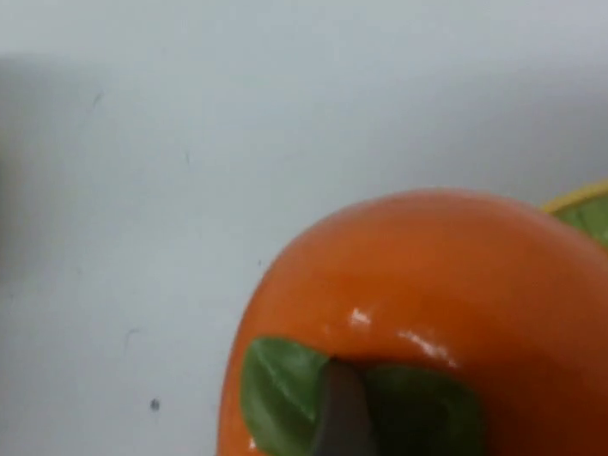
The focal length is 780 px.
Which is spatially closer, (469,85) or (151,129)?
(469,85)

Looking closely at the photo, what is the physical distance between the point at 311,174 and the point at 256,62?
0.055 metres

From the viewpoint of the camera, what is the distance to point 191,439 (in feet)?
0.734

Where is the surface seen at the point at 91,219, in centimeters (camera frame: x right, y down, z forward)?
(-7.7, -0.3, 27.8)

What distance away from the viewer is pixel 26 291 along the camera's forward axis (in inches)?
11.00

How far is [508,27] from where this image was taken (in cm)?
23.2

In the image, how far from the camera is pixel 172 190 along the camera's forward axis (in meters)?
0.266

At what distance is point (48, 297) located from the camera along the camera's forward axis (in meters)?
0.273

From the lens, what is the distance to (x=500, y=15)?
0.235 metres

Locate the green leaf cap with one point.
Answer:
(285, 400)

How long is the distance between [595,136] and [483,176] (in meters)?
0.029

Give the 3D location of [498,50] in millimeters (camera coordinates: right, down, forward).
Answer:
(55, -51, 230)

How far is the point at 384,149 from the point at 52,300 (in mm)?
128

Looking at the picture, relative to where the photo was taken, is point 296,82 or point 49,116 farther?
point 49,116

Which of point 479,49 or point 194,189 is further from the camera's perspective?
point 194,189

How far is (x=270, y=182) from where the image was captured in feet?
0.815

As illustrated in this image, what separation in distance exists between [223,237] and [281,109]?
0.047 meters

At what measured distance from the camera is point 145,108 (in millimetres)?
289
